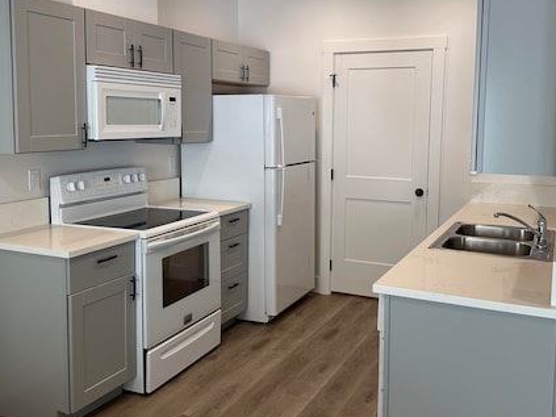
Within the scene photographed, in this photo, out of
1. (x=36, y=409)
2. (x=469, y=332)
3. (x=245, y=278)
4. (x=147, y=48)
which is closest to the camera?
(x=469, y=332)

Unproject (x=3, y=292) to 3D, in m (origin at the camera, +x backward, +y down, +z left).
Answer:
(-2.91, 0.41, 1.34)

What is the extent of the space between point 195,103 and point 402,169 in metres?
1.76

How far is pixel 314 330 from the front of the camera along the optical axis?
4.16 m

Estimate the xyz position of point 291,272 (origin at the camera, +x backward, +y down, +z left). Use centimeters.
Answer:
(-443, 49, -10)

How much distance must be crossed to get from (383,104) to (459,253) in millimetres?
2253

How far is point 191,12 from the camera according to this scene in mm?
4405

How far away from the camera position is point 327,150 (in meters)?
4.86

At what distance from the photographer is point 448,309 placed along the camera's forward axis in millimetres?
2009

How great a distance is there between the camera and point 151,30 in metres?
3.45

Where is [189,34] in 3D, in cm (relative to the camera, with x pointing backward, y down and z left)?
(-380, -116, 58)

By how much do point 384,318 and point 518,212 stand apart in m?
1.94

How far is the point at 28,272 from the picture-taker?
282 centimetres

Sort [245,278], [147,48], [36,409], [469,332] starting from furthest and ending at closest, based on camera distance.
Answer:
1. [245,278]
2. [147,48]
3. [36,409]
4. [469,332]

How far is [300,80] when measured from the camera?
4890 millimetres

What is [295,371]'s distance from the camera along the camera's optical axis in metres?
3.52

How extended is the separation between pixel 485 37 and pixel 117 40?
202 centimetres

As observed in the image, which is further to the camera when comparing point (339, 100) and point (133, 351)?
point (339, 100)

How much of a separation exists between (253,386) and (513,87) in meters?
2.16

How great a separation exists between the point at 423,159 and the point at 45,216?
278 cm

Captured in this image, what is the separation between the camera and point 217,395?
3.23 m

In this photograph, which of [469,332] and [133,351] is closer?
[469,332]

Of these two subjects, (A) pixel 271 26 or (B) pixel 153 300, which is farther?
(A) pixel 271 26
